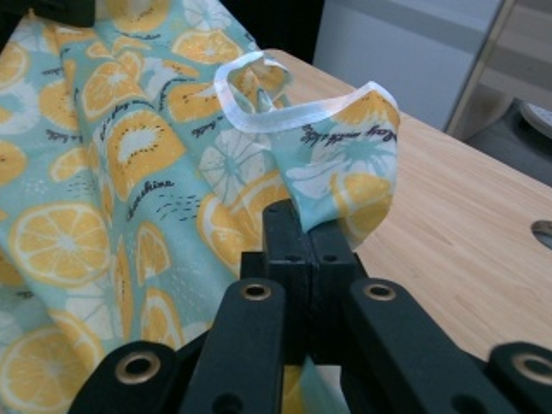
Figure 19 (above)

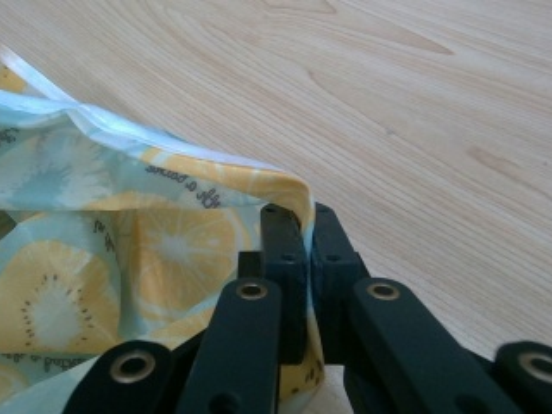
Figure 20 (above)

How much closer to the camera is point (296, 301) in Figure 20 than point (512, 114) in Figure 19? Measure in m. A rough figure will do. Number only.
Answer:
1.8
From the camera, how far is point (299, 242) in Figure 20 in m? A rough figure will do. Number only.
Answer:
0.1
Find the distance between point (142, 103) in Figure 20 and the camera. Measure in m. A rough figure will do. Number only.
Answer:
0.2
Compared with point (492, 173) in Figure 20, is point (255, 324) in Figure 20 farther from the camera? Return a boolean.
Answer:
false
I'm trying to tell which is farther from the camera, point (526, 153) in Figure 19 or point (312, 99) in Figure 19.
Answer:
point (526, 153) in Figure 19
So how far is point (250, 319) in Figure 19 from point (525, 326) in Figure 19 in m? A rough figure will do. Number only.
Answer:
0.3
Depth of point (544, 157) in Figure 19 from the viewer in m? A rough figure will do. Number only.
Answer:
1.6
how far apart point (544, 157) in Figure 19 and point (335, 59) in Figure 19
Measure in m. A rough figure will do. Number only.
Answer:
1.0
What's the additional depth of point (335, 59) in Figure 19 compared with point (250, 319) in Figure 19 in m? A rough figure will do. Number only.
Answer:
1.6
